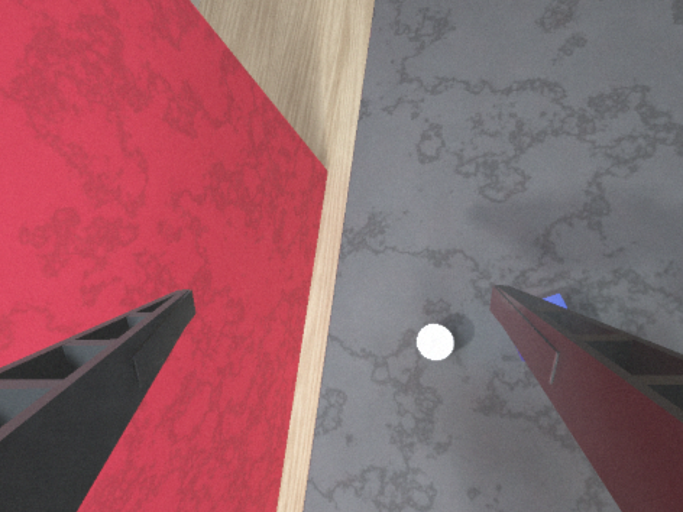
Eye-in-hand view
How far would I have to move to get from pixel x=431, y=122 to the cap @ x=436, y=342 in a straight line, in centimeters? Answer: 17.1 cm
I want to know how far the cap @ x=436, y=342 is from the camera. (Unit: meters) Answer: 0.233 m
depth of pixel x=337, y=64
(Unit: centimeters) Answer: 118.6 cm
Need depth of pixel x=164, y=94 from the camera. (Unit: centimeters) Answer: 52.1 cm
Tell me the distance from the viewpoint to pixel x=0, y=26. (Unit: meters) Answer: 0.339 m
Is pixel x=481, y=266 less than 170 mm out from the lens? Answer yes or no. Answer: No
